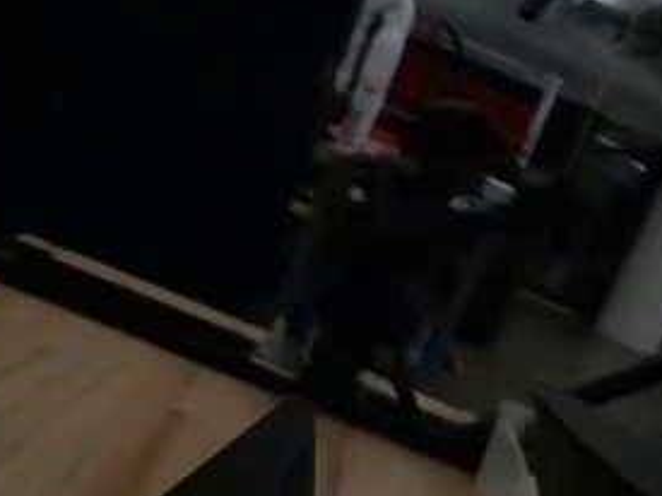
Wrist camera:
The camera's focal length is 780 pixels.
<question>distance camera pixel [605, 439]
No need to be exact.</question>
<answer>about 87 mm</answer>
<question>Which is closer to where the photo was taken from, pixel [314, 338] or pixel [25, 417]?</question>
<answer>pixel [25, 417]</answer>
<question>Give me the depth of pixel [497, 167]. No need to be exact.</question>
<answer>about 602 mm</answer>
